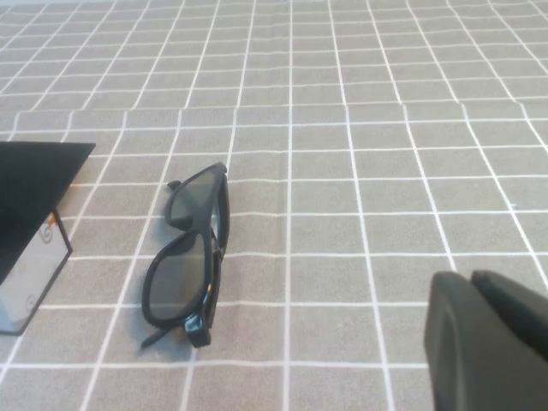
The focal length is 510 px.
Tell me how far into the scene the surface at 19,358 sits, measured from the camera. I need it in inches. Around 10.6 inches
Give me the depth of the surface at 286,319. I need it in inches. Around 11.0 inches
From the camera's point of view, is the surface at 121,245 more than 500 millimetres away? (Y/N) N
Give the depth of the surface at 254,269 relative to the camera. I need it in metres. Around 0.309 metres
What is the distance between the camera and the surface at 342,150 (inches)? Around 15.9 inches
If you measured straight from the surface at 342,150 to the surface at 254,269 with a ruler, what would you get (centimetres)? Around 14.2 centimetres
